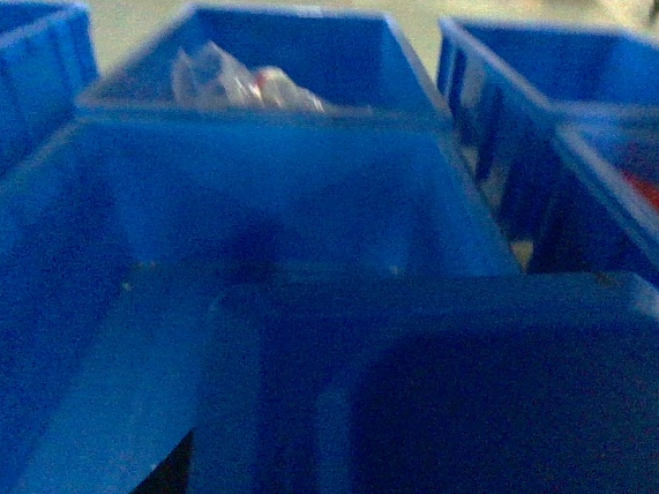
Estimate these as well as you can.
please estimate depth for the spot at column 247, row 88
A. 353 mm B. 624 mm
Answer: B. 624 mm
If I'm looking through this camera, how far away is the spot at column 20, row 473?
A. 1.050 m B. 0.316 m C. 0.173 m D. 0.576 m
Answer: B. 0.316 m
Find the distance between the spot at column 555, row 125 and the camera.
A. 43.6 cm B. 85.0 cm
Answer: A. 43.6 cm
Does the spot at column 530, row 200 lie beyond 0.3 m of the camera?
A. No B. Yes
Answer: B. Yes
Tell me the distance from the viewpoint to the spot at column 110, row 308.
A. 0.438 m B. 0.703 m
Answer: A. 0.438 m
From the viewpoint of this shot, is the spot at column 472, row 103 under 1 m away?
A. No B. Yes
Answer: B. Yes
